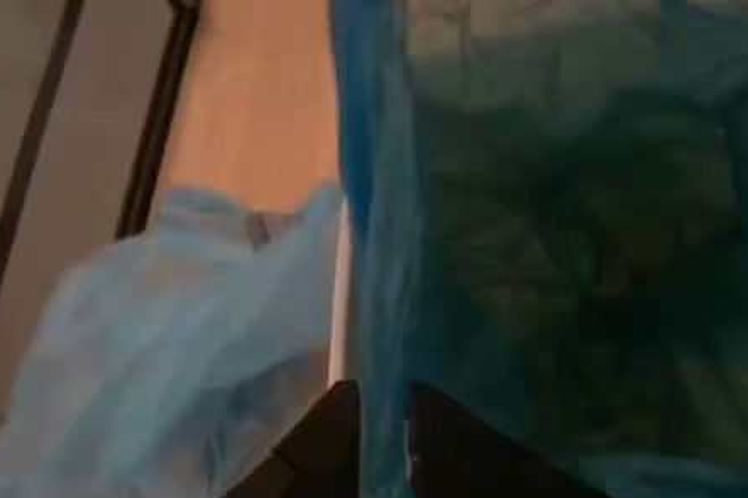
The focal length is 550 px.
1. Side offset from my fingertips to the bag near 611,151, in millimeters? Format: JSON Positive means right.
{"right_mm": 85}
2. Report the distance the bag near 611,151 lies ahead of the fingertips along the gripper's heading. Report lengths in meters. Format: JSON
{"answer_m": 0.102}
